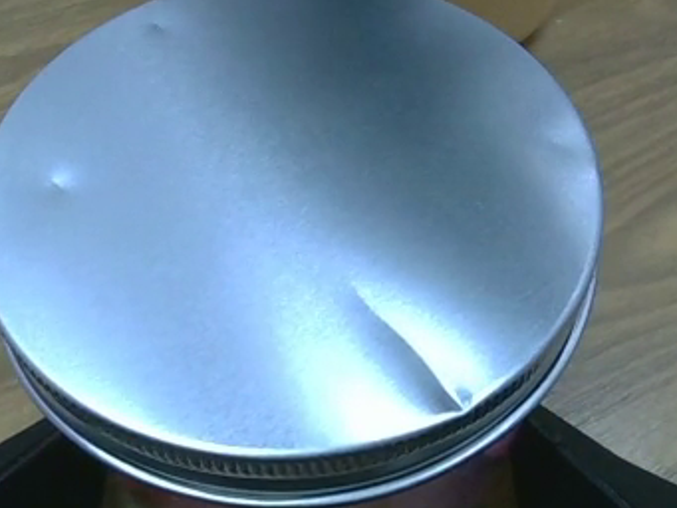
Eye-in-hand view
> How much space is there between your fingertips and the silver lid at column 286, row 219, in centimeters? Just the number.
6.1
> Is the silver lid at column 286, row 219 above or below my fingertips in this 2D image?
above
